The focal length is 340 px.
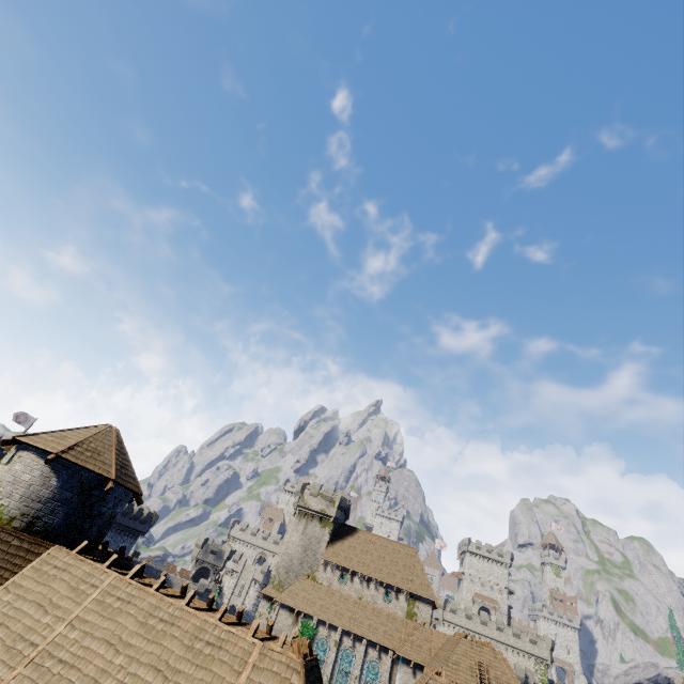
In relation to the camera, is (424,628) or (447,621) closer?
(424,628)

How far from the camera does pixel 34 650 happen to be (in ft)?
33.4

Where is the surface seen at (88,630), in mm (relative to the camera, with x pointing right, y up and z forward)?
(-7996, -9073, 10773)

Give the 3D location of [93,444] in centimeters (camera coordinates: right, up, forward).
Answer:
(-1165, -478, 1603)

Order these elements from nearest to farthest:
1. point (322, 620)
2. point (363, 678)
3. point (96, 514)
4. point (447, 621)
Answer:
point (96, 514) < point (363, 678) < point (322, 620) < point (447, 621)

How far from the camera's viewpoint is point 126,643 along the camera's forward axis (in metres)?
10.5

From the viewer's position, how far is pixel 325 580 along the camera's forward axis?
45.2 metres

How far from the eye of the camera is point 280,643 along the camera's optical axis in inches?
434

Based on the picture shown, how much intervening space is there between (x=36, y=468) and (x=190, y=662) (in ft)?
32.6

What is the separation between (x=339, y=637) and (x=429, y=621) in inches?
445

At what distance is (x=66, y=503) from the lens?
46.2 ft

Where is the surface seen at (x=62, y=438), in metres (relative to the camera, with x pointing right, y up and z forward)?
(-12.68, -4.39, 15.52)

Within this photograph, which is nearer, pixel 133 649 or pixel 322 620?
pixel 133 649

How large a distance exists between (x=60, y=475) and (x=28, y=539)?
2330mm

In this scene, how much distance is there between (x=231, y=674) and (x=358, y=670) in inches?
1485

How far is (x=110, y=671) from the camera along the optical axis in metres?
9.88

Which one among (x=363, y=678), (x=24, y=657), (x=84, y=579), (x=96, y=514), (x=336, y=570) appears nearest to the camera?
(x=24, y=657)

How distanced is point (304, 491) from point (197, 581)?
3316cm

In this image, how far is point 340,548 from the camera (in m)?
48.1

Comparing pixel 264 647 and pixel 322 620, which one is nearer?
pixel 264 647

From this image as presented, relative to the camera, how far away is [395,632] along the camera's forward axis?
3953cm

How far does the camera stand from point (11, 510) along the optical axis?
13234 mm

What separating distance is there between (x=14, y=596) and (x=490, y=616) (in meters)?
97.7
